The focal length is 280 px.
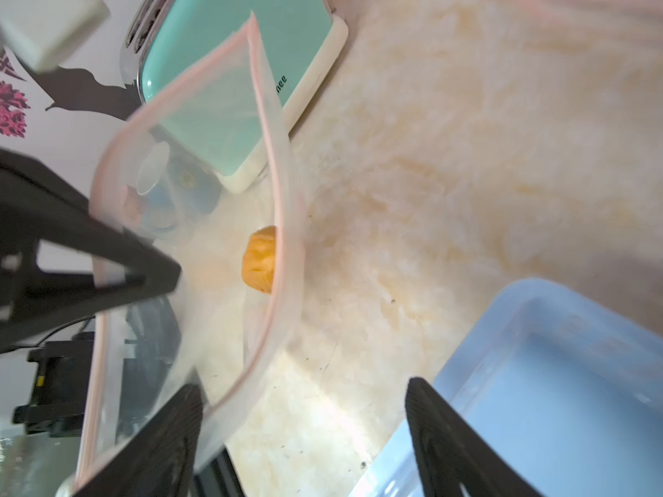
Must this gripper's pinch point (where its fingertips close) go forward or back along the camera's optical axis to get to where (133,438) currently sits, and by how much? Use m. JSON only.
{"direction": "back", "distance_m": 0.030}

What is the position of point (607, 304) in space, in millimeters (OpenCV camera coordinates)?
(171, 32, 195)

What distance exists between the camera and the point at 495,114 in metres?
0.265

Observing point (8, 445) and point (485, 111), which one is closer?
point (485, 111)

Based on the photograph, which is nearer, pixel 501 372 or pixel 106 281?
pixel 106 281

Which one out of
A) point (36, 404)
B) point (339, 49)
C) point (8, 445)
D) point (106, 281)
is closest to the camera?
point (106, 281)

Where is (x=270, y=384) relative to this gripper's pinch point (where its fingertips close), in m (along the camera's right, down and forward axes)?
(-0.056, 0.086, 0.197)

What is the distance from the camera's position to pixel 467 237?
24.6 centimetres

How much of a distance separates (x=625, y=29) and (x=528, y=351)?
0.245 meters

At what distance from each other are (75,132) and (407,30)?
515 mm

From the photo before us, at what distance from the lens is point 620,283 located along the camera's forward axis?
19.5 cm

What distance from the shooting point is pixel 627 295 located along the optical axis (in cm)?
19.2

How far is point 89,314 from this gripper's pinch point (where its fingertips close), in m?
0.107

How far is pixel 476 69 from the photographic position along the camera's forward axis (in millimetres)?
289

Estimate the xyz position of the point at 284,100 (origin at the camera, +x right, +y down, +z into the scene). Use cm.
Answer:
(-6.6, -18.7, 36.6)

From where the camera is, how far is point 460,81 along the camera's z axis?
0.960 feet

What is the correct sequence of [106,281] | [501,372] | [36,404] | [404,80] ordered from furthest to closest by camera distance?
1. [404,80]
2. [36,404]
3. [501,372]
4. [106,281]

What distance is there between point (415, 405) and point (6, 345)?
6.18 inches

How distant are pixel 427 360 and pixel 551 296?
0.113 m

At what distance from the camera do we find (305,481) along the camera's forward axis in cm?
24.8

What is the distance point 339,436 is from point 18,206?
0.840ft

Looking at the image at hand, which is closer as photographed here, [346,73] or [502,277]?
[502,277]

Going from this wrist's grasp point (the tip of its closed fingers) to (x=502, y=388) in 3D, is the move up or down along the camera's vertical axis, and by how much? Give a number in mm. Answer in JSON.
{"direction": "down", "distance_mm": 41}

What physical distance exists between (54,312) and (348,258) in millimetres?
230

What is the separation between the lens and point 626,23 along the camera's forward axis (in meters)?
0.237

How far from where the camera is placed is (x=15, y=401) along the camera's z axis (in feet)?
0.746

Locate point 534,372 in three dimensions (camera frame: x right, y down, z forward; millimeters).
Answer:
(131, 75, 200)
